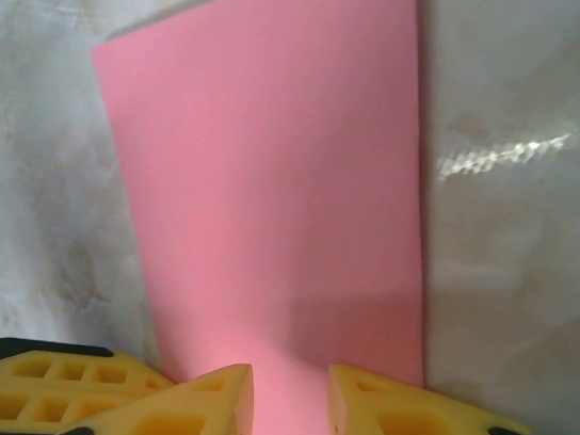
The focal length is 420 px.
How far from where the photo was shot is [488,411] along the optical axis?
7.1 cm

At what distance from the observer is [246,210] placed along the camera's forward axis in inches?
3.89

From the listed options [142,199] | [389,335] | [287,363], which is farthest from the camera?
[142,199]

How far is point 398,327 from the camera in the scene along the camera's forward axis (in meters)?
0.079

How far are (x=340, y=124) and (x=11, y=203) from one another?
0.656ft

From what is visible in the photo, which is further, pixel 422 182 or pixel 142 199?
pixel 142 199

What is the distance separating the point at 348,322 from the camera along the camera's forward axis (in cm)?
8.7

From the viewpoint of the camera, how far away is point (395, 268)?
0.252ft

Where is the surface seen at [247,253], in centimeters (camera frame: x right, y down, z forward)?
(-1.0, 0.9, 10.2)

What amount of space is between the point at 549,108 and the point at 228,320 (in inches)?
3.46

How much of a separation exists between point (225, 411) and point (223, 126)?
0.061 meters

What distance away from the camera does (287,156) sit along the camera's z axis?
0.286 ft

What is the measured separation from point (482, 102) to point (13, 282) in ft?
0.871

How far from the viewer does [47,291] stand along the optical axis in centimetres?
20.5

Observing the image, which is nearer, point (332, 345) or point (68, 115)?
point (332, 345)

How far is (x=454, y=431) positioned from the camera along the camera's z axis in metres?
0.063

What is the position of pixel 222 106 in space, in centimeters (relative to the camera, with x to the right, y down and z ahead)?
(-1.5, -2.5, 9.6)

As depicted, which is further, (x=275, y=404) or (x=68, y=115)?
(x=68, y=115)

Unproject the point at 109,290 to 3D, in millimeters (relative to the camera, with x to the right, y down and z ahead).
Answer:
(-68, 28, 158)

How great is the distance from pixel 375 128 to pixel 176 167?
60 mm

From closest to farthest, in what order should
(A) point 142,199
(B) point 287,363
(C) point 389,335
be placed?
(C) point 389,335
(B) point 287,363
(A) point 142,199

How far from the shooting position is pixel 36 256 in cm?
20.2

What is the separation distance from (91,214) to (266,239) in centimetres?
8.8
